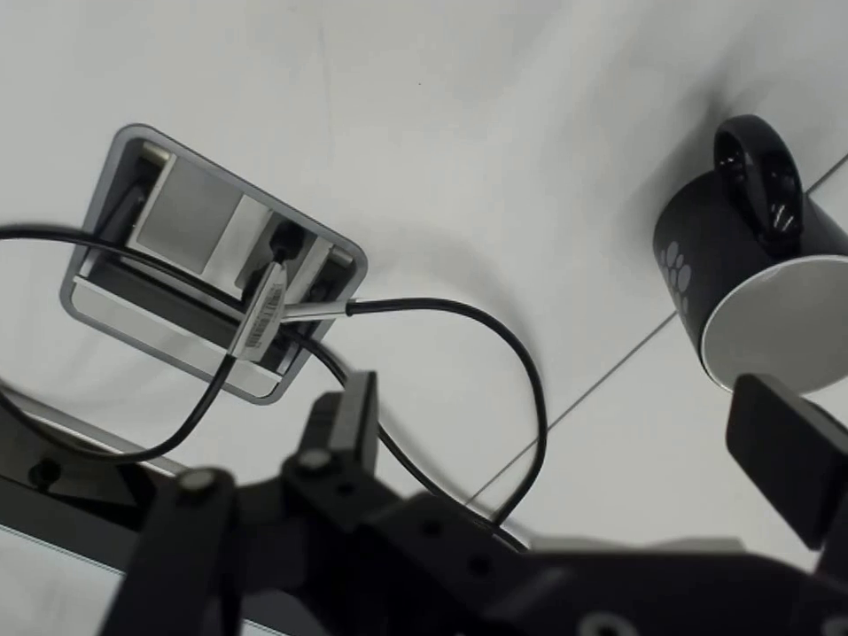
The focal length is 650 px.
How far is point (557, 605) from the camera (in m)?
0.076
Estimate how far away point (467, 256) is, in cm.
39.5
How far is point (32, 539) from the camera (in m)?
0.589
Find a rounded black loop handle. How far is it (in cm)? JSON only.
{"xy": [755, 166], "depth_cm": 27.3}
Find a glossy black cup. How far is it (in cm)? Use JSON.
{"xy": [782, 293], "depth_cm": 29.4}
